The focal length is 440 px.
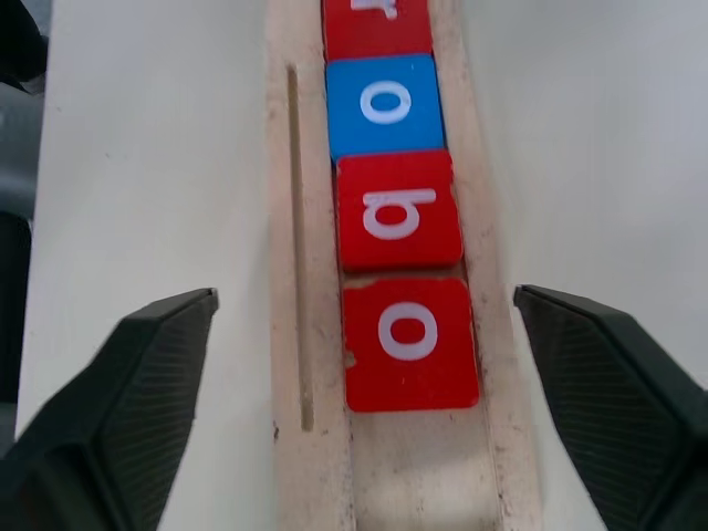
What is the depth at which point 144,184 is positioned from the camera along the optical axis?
0.470ft

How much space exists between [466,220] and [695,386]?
0.195ft

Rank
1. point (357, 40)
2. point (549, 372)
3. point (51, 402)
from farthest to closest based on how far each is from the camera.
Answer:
point (357, 40) > point (549, 372) > point (51, 402)

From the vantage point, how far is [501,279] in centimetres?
10.7

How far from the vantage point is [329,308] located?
0.10 metres

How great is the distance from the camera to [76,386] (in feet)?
0.20

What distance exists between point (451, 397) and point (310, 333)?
35 mm

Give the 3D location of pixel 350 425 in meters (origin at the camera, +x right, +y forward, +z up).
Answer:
(0.001, 0.103, -0.038)

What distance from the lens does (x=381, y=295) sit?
101 millimetres

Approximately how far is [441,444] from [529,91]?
0.11m

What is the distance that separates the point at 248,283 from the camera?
0.13 m

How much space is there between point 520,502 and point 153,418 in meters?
0.08

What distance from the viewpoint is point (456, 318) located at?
0.10 m

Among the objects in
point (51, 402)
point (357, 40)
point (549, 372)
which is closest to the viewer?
point (51, 402)

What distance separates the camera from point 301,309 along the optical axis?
0.10 metres

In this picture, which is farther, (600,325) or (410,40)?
(410,40)

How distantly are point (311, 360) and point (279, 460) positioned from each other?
0.076 feet

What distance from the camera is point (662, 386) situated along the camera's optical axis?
60 mm

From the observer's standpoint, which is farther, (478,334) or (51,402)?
(478,334)

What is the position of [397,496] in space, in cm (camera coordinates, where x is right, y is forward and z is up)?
(1.2, 10.2, -5.4)

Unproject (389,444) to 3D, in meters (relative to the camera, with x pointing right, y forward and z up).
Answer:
(0.010, 0.103, -0.042)

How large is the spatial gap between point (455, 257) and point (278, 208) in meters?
0.05

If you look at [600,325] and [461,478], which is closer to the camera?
[600,325]
